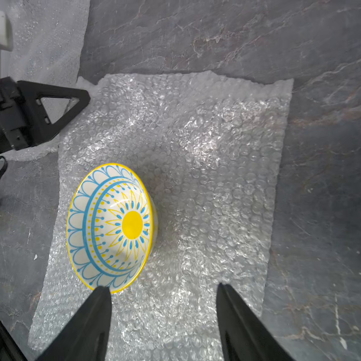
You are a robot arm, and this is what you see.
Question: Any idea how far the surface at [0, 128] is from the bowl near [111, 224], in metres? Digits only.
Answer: 0.164

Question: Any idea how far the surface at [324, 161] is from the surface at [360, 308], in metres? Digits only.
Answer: 0.103

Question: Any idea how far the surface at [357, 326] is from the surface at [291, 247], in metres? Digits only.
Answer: 0.059

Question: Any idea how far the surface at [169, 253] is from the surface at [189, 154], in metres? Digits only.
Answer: 0.107

